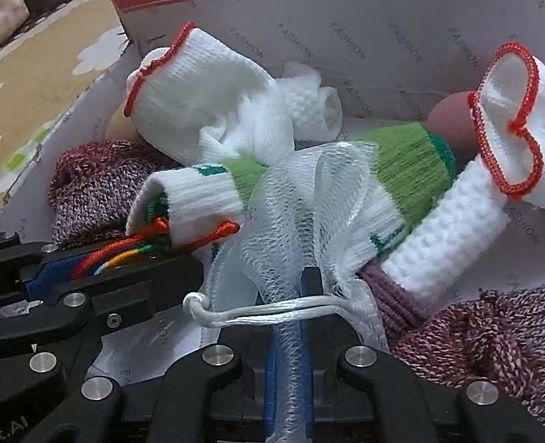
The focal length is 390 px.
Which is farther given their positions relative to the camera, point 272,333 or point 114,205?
point 114,205

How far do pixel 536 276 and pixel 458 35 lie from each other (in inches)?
4.07

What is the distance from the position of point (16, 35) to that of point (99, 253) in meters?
0.862

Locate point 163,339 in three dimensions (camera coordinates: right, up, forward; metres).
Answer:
(-0.041, -0.045, 0.139)

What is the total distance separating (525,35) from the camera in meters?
0.124

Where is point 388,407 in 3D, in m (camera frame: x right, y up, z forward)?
(0.021, -0.035, 0.065)

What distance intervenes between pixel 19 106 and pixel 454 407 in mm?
465

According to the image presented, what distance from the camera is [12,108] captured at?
14.42 inches

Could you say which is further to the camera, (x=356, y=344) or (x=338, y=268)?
(x=338, y=268)

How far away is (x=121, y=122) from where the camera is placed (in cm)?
19.1

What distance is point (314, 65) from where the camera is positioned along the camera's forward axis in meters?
0.180

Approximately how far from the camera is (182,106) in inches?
6.12

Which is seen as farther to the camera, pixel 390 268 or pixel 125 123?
pixel 125 123

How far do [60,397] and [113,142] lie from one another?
5.09 inches

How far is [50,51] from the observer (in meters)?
0.486

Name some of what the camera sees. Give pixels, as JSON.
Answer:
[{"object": "white mesh bag", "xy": [314, 208]}]

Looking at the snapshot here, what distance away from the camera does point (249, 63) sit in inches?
5.96

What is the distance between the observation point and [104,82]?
0.637ft
